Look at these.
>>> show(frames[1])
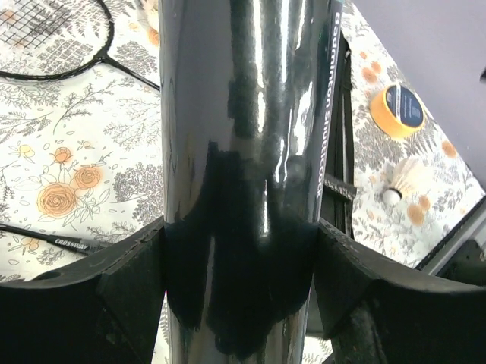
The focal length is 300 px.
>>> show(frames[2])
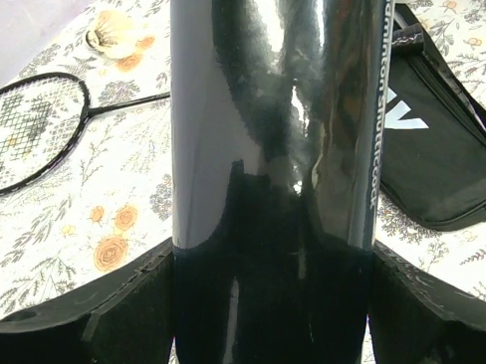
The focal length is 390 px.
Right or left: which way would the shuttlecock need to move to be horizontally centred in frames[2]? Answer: right
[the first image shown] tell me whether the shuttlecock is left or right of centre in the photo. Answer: right
